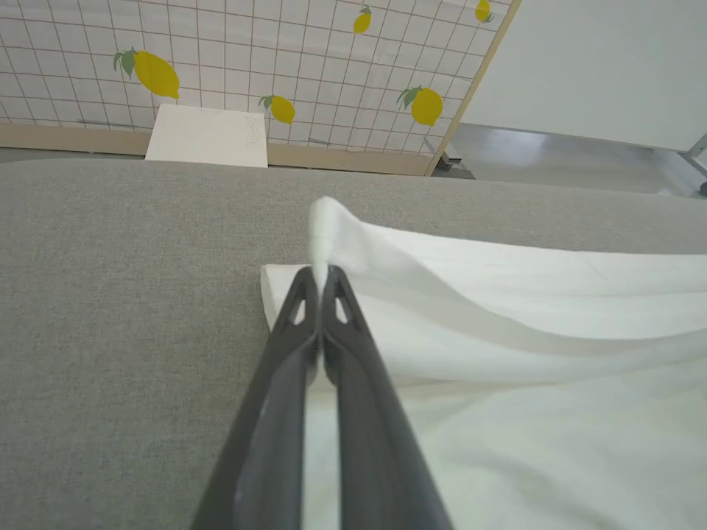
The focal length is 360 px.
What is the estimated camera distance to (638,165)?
1.44 m

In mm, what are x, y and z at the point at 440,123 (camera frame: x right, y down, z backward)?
(210, -348, -905)

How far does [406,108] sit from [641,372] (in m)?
0.73

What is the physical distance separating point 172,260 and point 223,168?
12.4 cm

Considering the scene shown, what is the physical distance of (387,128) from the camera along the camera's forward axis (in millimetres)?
882

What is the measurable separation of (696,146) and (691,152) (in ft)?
0.10

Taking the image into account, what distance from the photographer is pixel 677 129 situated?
137.4 cm

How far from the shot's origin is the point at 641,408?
253 mm

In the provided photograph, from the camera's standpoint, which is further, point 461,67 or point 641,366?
point 461,67

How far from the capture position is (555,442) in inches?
8.71

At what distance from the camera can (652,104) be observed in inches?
49.47

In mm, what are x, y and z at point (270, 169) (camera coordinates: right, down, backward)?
(-81, -94, -343)

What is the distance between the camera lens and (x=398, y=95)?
0.82 meters

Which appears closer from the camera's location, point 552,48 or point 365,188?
point 365,188

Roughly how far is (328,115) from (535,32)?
1.998ft

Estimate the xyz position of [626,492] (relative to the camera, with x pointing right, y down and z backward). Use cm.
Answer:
(15.0, 12.5, -21.4)

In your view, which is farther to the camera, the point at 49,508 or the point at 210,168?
the point at 210,168

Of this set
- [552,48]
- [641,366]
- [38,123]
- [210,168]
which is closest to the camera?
[641,366]

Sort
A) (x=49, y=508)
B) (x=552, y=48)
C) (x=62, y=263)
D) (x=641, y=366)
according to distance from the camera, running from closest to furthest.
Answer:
(x=49, y=508)
(x=62, y=263)
(x=641, y=366)
(x=552, y=48)

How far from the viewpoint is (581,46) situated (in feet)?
3.38

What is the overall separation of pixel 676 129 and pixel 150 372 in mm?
1812

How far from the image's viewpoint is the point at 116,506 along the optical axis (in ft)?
0.50

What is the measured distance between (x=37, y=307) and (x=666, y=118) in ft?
5.82
